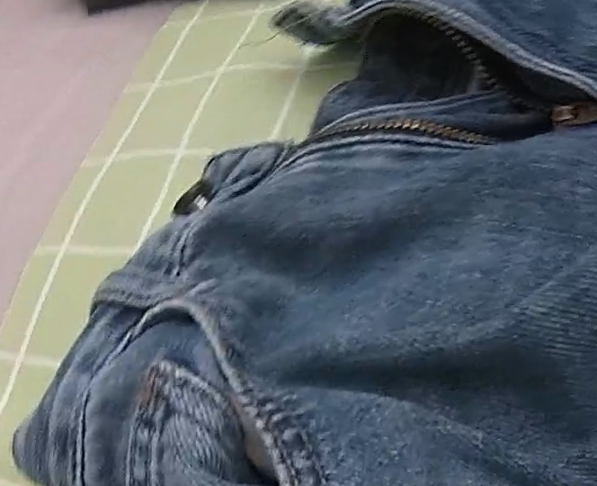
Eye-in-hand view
[INFO] the spot at pixel (x=129, y=165) camera range: 281 mm
[INFO] the spot at pixel (x=73, y=143) depth from viewpoint: 310 mm
[INFO] the spot at pixel (x=29, y=86) distance from viewpoint: 365 mm
[INFO] lens-to-spot at pixel (x=102, y=64) distance: 344 mm
